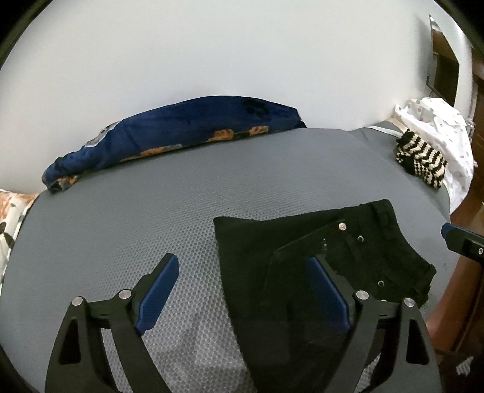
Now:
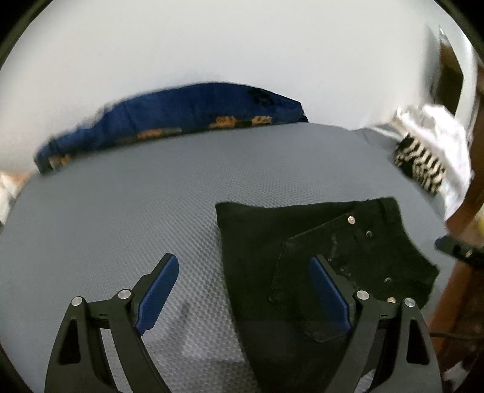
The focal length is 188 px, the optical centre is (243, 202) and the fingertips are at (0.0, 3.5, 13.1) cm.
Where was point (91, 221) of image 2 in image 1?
[98, 236]
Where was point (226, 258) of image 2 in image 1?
[220, 269]
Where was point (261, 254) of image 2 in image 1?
[252, 265]
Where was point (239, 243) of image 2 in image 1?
[232, 255]
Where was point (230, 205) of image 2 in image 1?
[226, 219]
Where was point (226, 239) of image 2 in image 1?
[223, 252]
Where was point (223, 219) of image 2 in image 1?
[220, 233]
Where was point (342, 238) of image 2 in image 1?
[332, 245]
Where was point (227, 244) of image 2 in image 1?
[224, 255]
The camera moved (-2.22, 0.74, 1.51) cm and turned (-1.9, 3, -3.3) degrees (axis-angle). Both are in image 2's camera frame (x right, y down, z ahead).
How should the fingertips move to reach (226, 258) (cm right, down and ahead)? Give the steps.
Same point in image 1: (220, 269)
Lens distortion: small
Corrected for the turn = (220, 269) rotated by (1.9, -3, 3.3) degrees = (207, 261)
Shift in x = 207 - 226 = -19 px
Pixels from centre = 207 - 243 = -36 px
Depth = (focal length * move right - pixels from centre * move ahead) / shift = (188 * (-2.22) - (-36) * 1.51) / (-19) = (-417.36 - (-54.36)) / (-19) = -363 / (-19) = 19.1 cm
Right of the camera: about -1.8 cm
Down from the camera: about 5.9 cm
Offset = (right, down, depth) - fingertips = (-1.8, 5.9, 19.1) - (0.0, 3.5, 13.1) = (-1.8, 2.4, 6.0) cm
Would closing now pinch that exact spot? no
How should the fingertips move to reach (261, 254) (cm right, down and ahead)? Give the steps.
Same point in image 1: (252, 265)
Lens distortion: small
Corrected for the turn = (252, 265) rotated by (1.9, -3, 3.3) degrees = (239, 258)
Shift in x = 239 - 261 = -22 px
Pixels from centre = 239 - 243 = -4 px
Depth = (focal length * move right - pixels from centre * move ahead) / shift = (188 * (-2.22) - (-4) * 1.51) / (-22) = (-417.36 - (-6.04)) / (-22) = -411.32 / (-22) = 18.7 cm
Right of the camera: about 1.9 cm
Down from the camera: about 5.4 cm
Offset = (right, down, depth) - fingertips = (1.9, 5.4, 18.7) - (0.0, 3.5, 13.1) = (1.9, 1.9, 5.6) cm
Would closing now pinch that exact spot? no
